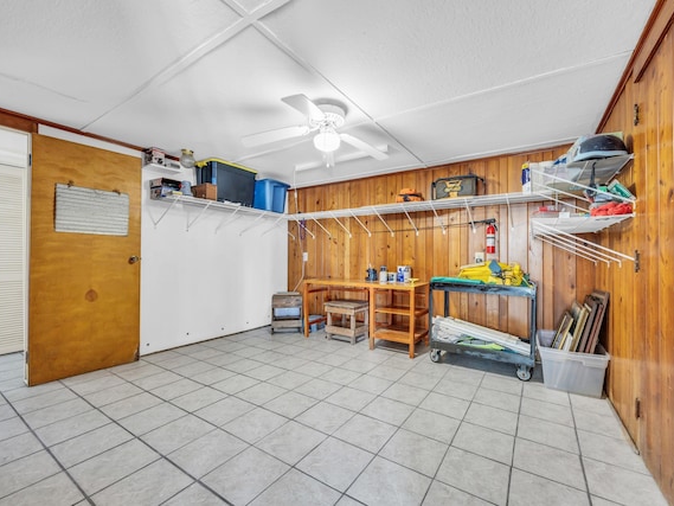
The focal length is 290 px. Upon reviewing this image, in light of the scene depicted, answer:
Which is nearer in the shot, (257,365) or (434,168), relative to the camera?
(257,365)

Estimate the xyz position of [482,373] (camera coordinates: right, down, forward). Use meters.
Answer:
(1.41, 1.17, 2.78)

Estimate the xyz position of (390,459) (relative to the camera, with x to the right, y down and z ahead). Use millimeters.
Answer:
(302, 1151, 1632)

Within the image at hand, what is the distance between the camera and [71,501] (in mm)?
1412

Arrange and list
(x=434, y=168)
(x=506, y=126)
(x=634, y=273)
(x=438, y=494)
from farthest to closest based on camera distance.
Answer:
(x=434, y=168)
(x=506, y=126)
(x=634, y=273)
(x=438, y=494)

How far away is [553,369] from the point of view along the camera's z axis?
2394mm

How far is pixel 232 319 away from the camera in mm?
4341

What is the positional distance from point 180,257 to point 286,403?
93.8 inches

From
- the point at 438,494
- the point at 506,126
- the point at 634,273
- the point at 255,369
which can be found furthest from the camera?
the point at 255,369

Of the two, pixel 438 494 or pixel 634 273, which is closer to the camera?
pixel 438 494

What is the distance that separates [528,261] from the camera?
3.12 metres

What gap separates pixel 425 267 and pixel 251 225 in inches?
104

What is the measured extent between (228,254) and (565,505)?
4100 millimetres

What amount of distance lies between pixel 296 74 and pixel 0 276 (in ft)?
13.9

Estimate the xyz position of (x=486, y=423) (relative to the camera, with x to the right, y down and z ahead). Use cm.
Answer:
(102, 116, 195)

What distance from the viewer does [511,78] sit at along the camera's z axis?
1.87m

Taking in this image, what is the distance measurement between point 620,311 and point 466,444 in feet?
4.65

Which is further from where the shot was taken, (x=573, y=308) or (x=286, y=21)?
(x=573, y=308)

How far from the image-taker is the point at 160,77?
78.5 inches

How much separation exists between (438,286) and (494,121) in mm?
1624

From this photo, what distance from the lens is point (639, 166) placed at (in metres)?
1.61

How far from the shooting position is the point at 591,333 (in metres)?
2.23

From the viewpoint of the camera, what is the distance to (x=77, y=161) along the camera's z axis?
2897 mm
